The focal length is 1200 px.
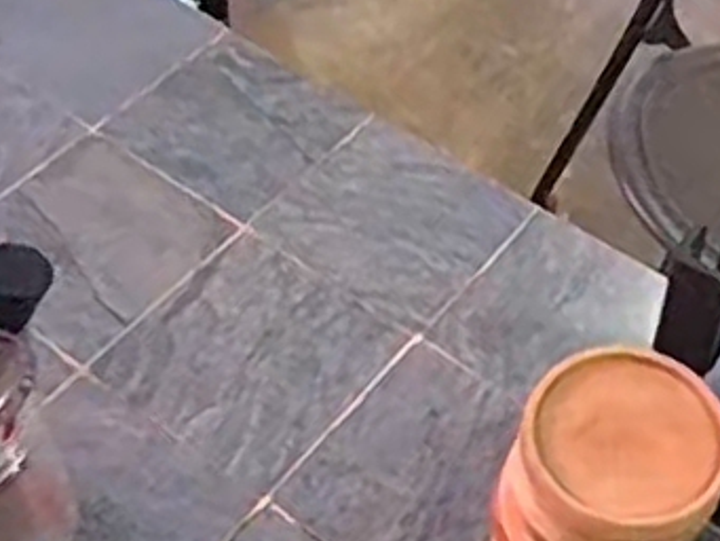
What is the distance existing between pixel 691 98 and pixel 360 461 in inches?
28.03

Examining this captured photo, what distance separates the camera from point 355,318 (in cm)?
80.5

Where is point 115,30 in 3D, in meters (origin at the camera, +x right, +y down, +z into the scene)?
(-0.196, -0.193, 0.982)

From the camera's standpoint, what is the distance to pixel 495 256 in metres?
0.84

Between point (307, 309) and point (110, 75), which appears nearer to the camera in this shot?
point (307, 309)

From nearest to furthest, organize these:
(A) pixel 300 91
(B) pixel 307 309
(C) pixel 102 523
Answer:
(C) pixel 102 523 < (B) pixel 307 309 < (A) pixel 300 91

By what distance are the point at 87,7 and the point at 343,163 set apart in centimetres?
27.2

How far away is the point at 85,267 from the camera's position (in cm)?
82.9

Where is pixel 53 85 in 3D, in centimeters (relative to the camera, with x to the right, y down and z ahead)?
(-23.7, -14.4, 95.3)

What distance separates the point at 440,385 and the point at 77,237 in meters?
0.28

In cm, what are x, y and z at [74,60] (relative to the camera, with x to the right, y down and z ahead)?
(-22.5, -16.7, 97.0)

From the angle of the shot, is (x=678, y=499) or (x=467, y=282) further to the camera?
(x=467, y=282)

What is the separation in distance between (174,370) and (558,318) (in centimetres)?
25.6

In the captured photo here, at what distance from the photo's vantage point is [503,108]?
242.1cm

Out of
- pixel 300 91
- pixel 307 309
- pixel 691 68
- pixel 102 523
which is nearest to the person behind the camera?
pixel 102 523

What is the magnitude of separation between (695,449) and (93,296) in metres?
0.42

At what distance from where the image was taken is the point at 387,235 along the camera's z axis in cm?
84.7

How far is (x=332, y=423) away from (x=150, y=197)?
23.4cm

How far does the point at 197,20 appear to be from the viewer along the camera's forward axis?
0.97 m

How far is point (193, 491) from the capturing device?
72.1 cm

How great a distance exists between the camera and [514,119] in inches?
96.08

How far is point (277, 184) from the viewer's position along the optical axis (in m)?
0.88
